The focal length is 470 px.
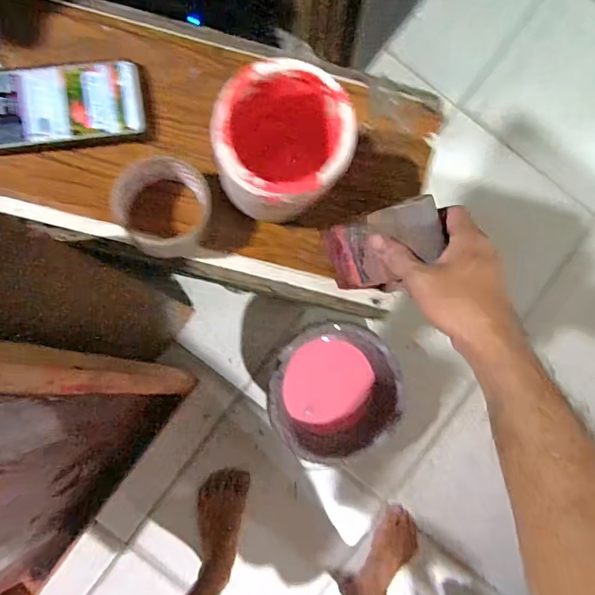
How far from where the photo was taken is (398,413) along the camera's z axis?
91.9cm

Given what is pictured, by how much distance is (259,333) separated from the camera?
40.72 inches

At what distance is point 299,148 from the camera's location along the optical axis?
444 mm

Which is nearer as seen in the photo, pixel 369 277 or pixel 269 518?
pixel 369 277

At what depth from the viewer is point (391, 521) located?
3.467 feet

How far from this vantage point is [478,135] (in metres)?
1.052

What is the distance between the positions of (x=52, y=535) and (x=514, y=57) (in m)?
1.453

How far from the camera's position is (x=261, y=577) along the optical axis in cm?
102.9

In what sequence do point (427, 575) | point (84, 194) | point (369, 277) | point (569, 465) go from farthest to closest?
1. point (427, 575)
2. point (84, 194)
3. point (369, 277)
4. point (569, 465)

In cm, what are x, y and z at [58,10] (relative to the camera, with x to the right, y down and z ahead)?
(-22.7, -27.3, 42.3)

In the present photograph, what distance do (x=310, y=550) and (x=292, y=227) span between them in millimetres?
865

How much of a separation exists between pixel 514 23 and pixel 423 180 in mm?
901

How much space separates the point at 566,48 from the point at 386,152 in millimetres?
962

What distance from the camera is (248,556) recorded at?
102.7 centimetres

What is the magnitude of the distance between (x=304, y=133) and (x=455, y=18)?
0.891 meters

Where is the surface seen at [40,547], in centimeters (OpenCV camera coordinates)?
(-49.1, 47.4, 88.2)

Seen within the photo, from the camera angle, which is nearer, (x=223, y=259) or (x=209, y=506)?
(x=223, y=259)

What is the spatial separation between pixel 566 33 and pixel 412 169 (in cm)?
96.0

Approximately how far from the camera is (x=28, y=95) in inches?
16.83

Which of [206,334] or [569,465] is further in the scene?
[206,334]

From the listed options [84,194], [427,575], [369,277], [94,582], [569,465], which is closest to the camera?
[569,465]

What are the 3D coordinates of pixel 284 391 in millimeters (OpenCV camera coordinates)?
(-31, 190, 974)

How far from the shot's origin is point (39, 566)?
910 millimetres
